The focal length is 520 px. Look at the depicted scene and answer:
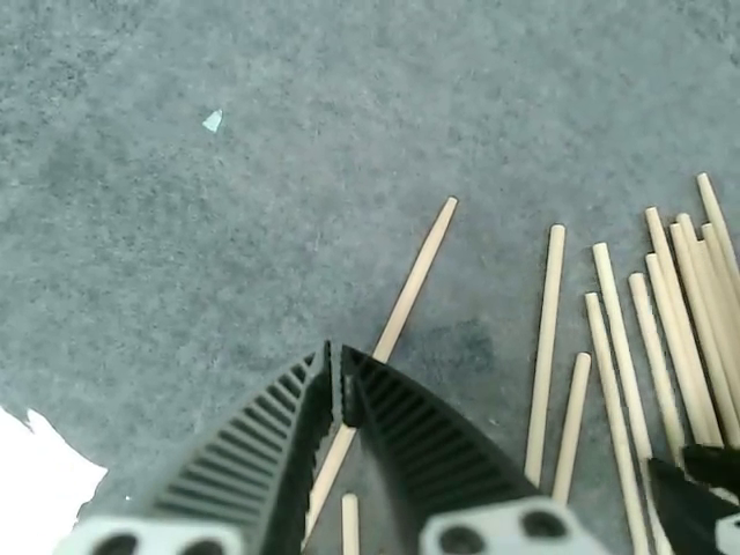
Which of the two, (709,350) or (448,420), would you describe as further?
(709,350)

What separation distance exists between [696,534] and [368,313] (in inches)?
5.24

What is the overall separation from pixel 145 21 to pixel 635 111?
0.711ft

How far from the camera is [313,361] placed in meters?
0.120

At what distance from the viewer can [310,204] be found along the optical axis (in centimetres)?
20.2

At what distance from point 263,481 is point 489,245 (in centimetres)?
15.7

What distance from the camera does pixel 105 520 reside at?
0.074 metres

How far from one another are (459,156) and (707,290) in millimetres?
129

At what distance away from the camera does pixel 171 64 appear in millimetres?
198

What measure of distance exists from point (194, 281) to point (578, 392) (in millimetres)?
158

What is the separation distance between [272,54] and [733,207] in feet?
0.742

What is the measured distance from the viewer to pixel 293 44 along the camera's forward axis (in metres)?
0.211

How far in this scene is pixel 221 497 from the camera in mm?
81

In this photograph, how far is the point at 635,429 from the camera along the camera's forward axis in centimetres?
22.0

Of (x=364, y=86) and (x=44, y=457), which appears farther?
(x=364, y=86)

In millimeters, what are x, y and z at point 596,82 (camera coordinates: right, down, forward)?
(106, -91, 244)

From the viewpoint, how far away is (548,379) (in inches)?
8.42

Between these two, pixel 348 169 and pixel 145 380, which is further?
pixel 348 169

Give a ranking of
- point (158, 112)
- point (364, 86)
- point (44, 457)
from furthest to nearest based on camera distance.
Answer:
point (364, 86) → point (158, 112) → point (44, 457)

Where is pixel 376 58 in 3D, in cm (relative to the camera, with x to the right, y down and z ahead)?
(0.4, -9.2, 21.9)

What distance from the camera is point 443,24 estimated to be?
9.03 inches

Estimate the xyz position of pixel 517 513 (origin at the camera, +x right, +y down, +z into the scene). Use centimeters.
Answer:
(2.2, 3.4, 7.6)

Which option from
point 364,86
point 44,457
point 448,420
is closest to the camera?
point 448,420
